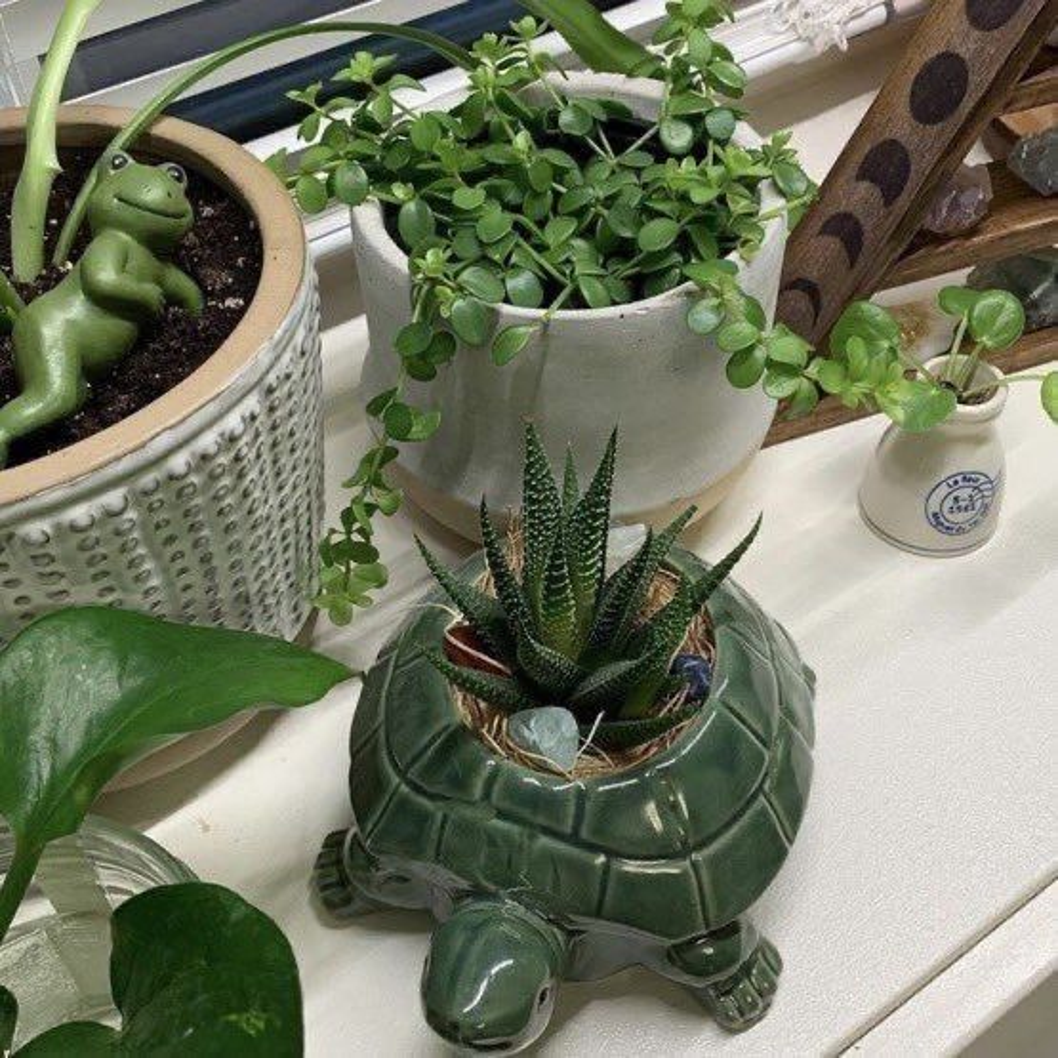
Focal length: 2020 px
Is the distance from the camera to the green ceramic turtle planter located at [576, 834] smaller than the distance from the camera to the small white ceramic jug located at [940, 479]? Yes.
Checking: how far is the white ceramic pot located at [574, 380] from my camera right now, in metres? 0.624 m.
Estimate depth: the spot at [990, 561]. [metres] 0.735 m.
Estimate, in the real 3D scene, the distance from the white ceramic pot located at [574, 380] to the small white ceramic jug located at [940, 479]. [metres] 0.157 m.
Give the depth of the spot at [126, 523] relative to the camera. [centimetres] 54.6 cm.
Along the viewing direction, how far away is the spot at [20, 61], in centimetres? 75.7 cm.
